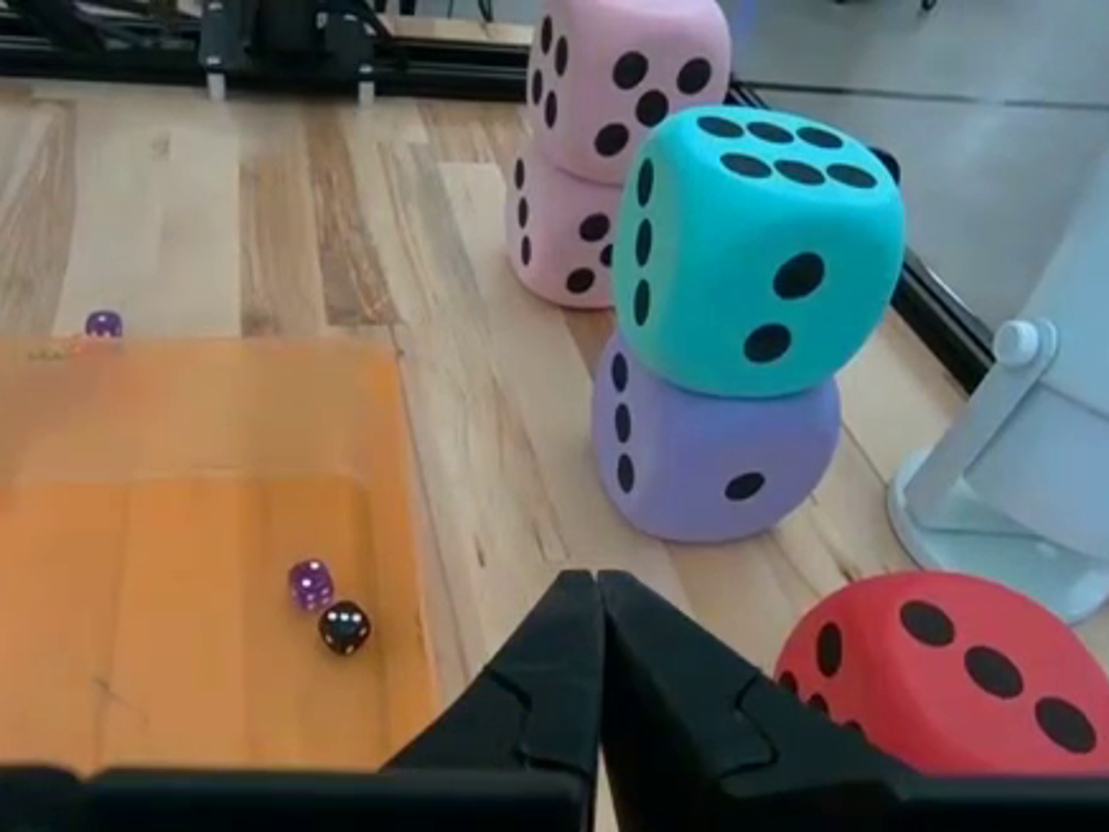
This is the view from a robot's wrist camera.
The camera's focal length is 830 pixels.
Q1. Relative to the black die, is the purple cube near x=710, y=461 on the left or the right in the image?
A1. Right

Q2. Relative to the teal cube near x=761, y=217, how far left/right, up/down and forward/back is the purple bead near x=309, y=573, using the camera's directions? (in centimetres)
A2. 15.4 cm left, 11.8 cm down, 5.4 cm forward

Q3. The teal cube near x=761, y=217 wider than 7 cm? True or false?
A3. True

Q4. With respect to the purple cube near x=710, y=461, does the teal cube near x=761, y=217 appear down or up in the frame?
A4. Up

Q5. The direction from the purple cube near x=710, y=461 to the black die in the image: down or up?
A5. Down

